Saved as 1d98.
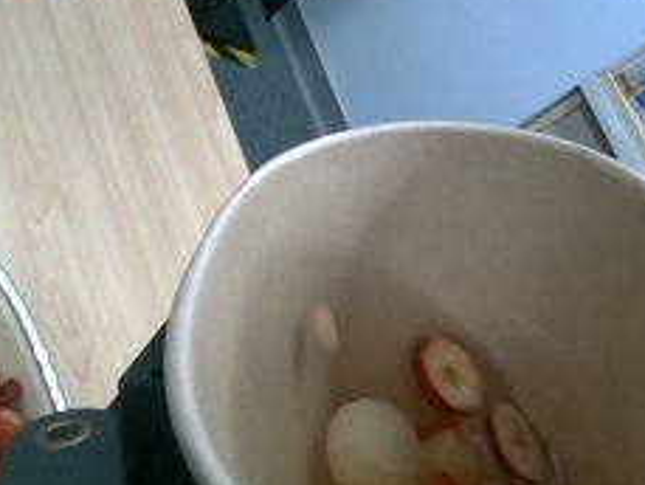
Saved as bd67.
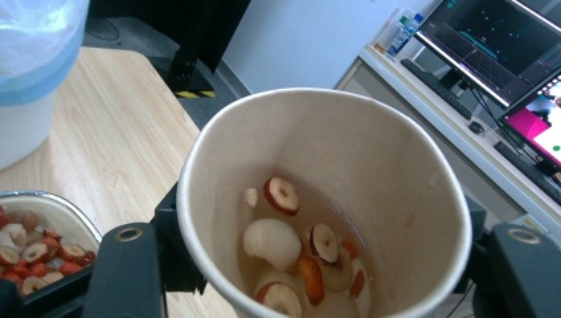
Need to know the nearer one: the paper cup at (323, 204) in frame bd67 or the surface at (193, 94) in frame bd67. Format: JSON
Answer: {"estimate": "paper cup at (323, 204) in frame bd67"}
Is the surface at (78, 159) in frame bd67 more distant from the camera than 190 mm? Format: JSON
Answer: {"estimate": true}
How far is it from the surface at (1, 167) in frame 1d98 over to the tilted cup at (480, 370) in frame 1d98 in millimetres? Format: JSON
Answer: {"estimate_mm": 347}
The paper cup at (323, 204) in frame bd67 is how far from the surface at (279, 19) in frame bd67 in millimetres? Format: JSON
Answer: {"estimate_mm": 1610}
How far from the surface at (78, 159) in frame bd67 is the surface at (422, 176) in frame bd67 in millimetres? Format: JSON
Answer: {"estimate_mm": 433}
